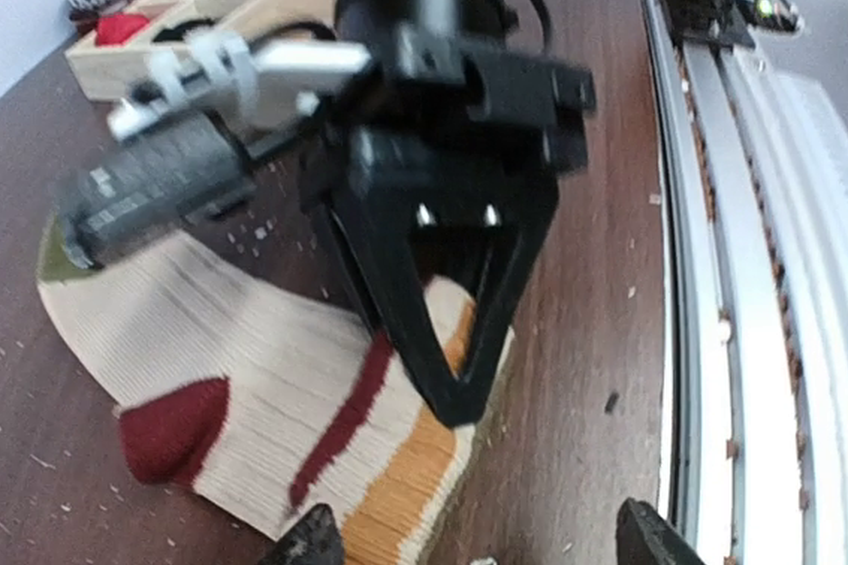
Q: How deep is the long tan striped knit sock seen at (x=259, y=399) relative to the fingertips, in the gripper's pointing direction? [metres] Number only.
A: 0.067
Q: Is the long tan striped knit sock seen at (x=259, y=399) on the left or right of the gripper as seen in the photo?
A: left
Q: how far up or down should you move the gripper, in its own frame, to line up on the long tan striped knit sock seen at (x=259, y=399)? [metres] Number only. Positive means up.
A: -0.025
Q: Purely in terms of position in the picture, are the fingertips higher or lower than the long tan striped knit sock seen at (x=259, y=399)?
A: lower
